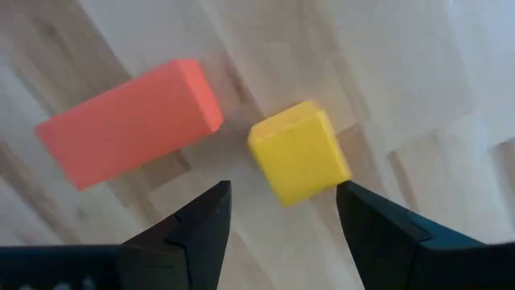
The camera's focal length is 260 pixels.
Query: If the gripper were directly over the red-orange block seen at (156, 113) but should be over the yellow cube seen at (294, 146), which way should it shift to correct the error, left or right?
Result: right
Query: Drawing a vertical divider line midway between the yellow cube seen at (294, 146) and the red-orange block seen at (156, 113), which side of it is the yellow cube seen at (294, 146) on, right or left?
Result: right
